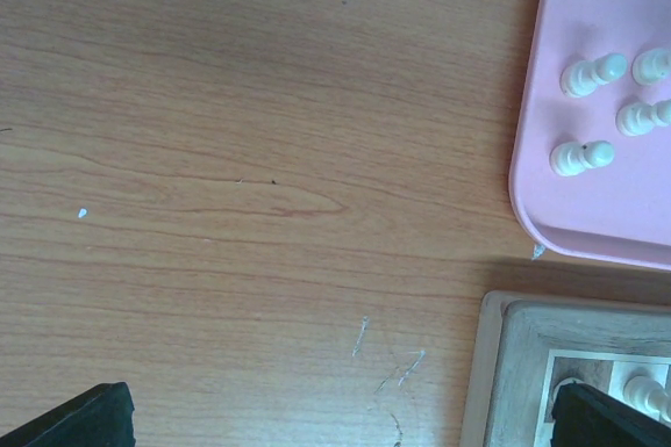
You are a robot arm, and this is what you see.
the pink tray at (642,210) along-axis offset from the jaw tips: 0.140 m
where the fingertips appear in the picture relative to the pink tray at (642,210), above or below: Below
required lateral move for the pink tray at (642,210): Right
